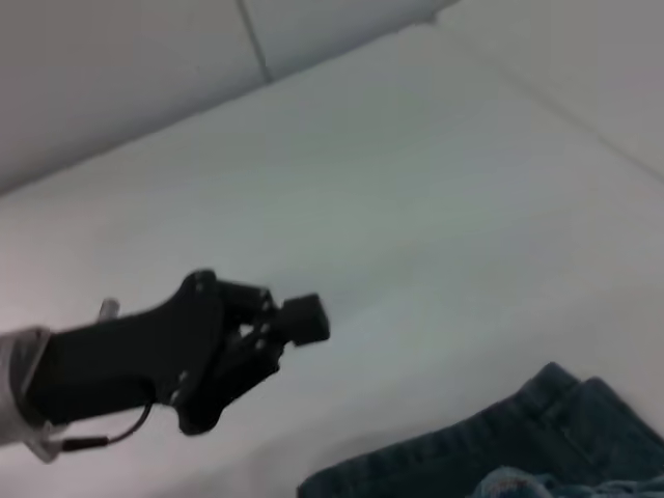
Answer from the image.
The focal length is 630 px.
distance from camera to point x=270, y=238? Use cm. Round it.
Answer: ~53 cm.
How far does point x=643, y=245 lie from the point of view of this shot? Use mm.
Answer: ~431 mm.
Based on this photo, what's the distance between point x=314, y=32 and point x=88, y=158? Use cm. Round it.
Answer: ~29 cm.
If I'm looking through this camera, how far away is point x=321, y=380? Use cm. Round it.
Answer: ~42 cm.
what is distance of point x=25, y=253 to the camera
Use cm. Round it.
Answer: ~60 cm.
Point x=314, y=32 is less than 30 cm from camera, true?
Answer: Nope.
